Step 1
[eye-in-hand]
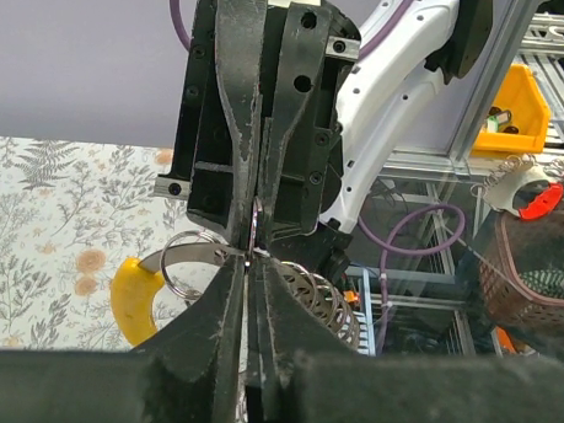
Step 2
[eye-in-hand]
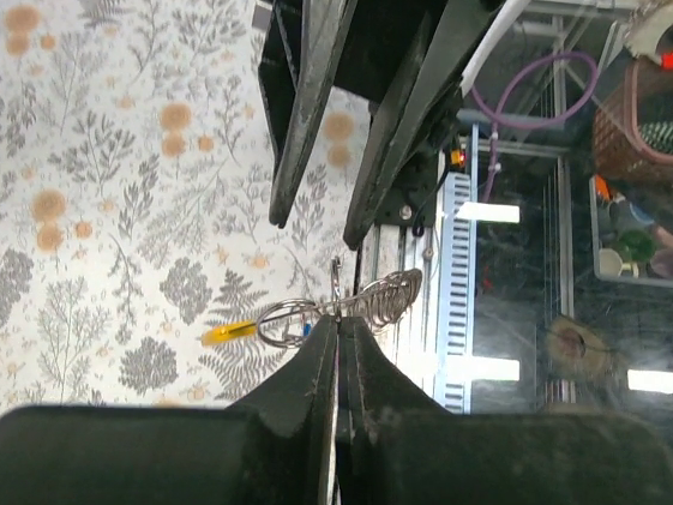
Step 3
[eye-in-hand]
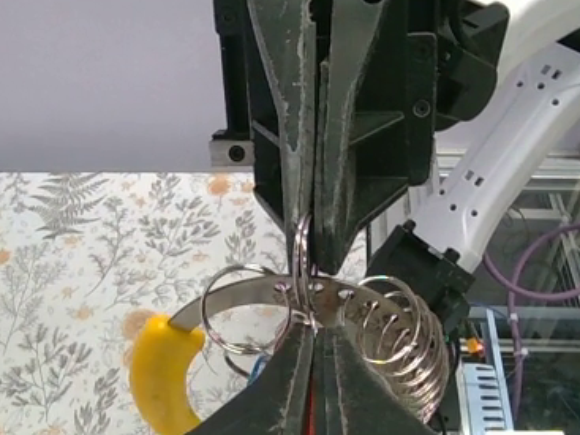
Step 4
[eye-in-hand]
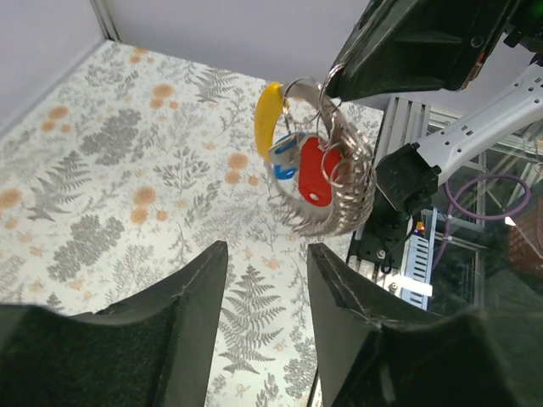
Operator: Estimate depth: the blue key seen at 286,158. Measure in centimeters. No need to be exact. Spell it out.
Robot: eighteen centimetres
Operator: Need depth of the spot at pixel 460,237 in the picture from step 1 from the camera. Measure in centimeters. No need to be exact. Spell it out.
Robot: seventy-two centimetres
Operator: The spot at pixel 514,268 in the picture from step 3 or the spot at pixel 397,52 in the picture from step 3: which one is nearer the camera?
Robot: the spot at pixel 397,52 in the picture from step 3
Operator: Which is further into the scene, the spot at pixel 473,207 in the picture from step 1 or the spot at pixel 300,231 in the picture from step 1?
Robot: the spot at pixel 473,207 in the picture from step 1
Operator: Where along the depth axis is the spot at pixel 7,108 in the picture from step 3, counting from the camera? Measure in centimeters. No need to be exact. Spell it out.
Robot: eighty-four centimetres
